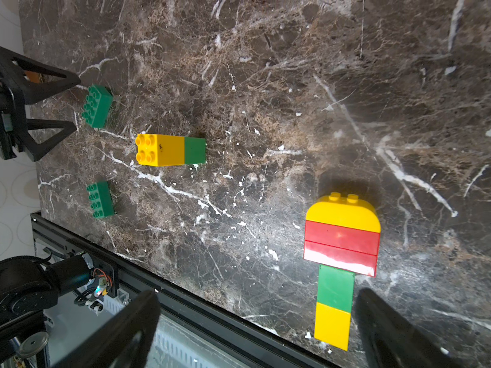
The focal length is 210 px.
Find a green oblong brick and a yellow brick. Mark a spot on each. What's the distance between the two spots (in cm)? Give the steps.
Green oblong brick: pixel (195, 156), depth ≈ 26.8 cm
Yellow brick: pixel (332, 320), depth ≈ 20.2 cm
Difference in the image plane ≈ 22.0 cm
Depth difference = 26.8 - 20.2 = 6.6 cm
Straight-line distance = sqrt(difference in the image plane^2 + depth difference^2) = sqrt(22.0^2 + 6.6^2) = 23.0 cm
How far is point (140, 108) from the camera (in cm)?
33.5
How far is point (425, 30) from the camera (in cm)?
17.0
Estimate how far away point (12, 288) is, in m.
0.329
